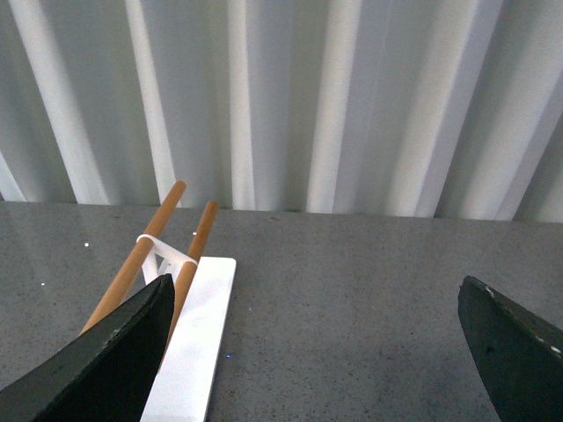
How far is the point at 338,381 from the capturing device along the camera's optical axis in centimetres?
37.5

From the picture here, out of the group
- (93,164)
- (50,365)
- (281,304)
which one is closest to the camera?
(50,365)

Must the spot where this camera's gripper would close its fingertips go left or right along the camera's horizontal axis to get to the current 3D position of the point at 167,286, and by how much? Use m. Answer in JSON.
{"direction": "left", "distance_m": 0.040}

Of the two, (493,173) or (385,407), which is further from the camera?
(493,173)

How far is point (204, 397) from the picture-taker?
1.138 ft

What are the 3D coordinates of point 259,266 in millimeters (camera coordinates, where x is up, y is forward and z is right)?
(-75, 531, -32)

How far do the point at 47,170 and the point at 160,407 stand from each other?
0.54m

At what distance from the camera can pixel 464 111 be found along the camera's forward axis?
1.851 ft

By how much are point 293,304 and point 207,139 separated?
13.32 inches

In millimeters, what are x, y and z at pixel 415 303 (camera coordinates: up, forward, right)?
(-119, 480, 185)

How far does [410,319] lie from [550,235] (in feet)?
1.30

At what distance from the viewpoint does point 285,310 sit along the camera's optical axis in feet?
1.50

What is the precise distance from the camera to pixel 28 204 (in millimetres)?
662

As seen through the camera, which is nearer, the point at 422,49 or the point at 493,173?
the point at 422,49

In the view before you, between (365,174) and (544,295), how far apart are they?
1.101ft

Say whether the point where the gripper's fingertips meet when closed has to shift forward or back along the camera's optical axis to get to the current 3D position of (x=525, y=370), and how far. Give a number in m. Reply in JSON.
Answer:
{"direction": "back", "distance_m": 0.026}

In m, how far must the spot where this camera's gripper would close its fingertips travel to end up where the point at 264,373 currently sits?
0.32

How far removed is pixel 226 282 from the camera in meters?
0.49

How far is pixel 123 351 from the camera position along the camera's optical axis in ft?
0.24

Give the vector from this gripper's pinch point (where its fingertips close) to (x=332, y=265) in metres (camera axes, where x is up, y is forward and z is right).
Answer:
(-0.053, 0.441, 0.070)

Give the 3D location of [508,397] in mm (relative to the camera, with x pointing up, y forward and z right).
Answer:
(-42, 81, 53)

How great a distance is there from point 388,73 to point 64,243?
1.932 ft

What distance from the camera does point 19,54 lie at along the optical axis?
0.54 m

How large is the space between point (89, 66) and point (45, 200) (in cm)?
30.3

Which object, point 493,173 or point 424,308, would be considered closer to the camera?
point 424,308

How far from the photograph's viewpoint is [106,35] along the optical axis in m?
0.54

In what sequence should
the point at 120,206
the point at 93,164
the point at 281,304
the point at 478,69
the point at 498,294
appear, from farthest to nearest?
the point at 120,206 > the point at 93,164 > the point at 478,69 > the point at 281,304 > the point at 498,294
